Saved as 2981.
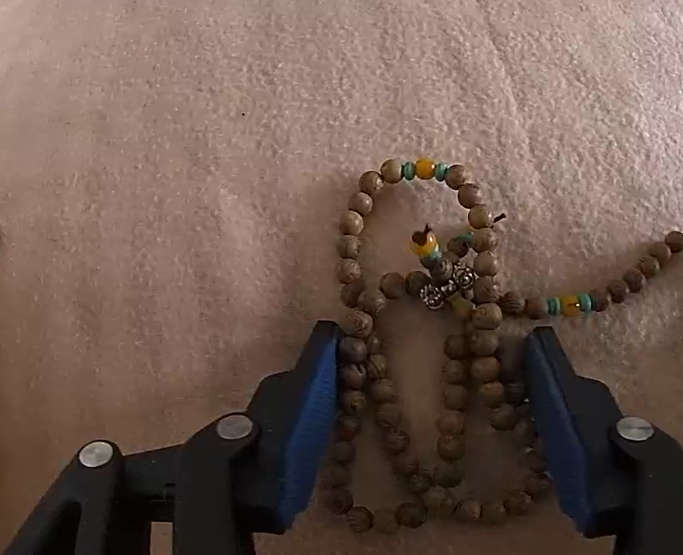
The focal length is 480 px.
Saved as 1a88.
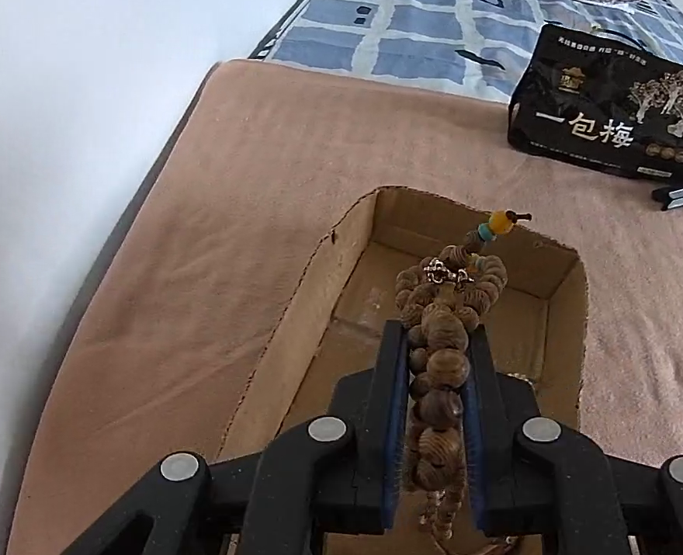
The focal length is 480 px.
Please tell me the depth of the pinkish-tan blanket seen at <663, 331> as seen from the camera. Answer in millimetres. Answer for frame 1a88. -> 343 mm
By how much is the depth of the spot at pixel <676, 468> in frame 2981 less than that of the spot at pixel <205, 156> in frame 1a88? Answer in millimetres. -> 382 mm
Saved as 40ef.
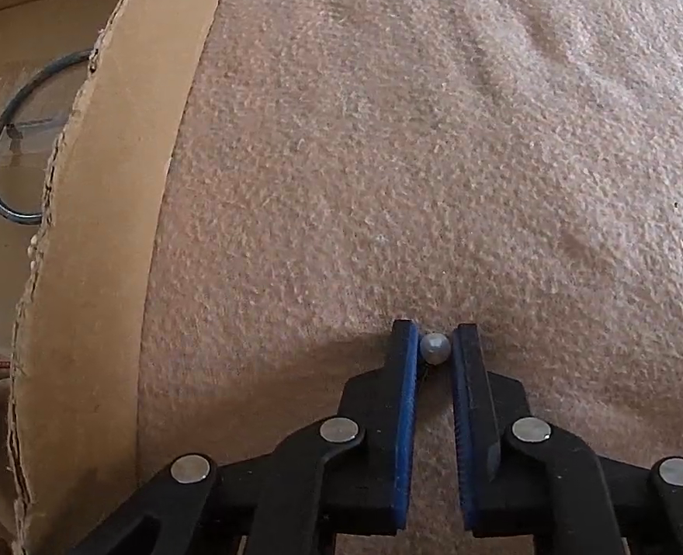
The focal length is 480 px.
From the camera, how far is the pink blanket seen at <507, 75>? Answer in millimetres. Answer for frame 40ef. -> 144 mm
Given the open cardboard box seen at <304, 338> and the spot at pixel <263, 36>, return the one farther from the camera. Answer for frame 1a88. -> the spot at pixel <263, 36>
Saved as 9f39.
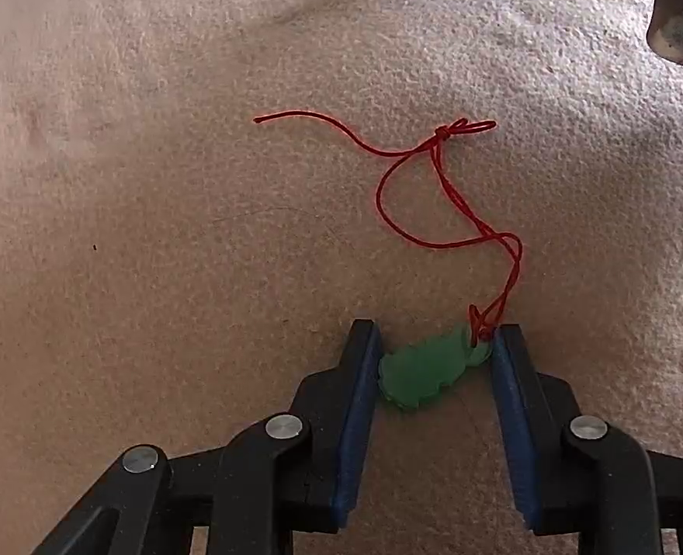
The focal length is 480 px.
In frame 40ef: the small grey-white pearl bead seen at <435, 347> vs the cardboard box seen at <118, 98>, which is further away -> the small grey-white pearl bead
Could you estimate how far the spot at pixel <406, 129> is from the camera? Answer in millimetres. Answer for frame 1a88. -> 484 mm
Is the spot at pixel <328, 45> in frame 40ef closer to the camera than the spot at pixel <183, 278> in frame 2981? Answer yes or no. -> no
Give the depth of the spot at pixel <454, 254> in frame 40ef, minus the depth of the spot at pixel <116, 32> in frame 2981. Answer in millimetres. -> -37 mm
